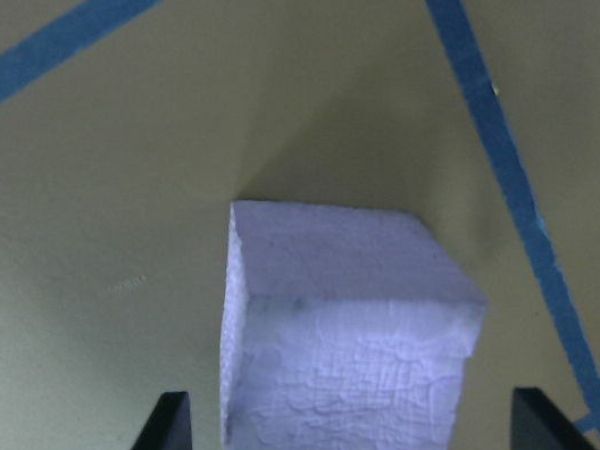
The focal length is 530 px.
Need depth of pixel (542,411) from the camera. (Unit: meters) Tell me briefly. The distance from the camera to pixel (542,411) is 0.129m.
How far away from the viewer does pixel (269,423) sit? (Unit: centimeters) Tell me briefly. The z-distance from the camera to pixel (269,423) is 13.2cm.
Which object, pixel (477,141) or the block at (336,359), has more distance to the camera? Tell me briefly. Measured from the camera, the farther of pixel (477,141) and the block at (336,359) is pixel (477,141).
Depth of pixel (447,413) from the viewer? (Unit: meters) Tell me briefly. Pixel (447,413) has a depth from the camera of 0.138m.
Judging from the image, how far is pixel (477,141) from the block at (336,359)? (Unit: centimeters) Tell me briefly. The 3D distance between pixel (477,141) and the block at (336,359) comes to 9.3cm.
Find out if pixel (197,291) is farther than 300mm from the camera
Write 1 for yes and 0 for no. 0
